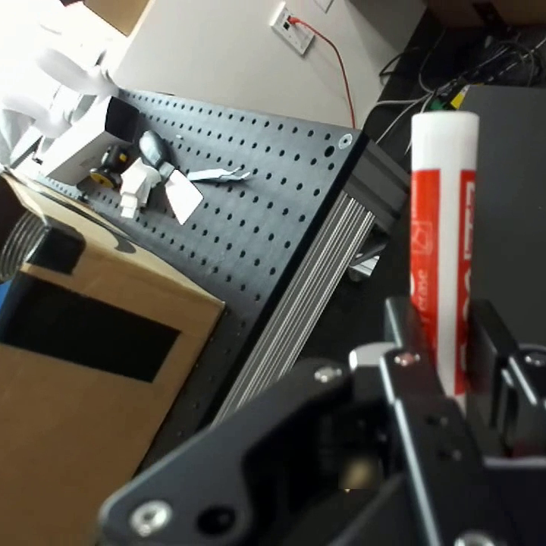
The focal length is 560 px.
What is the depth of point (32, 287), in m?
0.36
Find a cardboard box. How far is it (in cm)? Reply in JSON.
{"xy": [51, 425], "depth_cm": 40.5}
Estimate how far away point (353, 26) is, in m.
1.35
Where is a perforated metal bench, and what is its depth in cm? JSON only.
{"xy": [271, 213], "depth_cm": 47.6}
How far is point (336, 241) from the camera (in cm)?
47.6
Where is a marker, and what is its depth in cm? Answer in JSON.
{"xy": [442, 213], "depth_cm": 14.8}
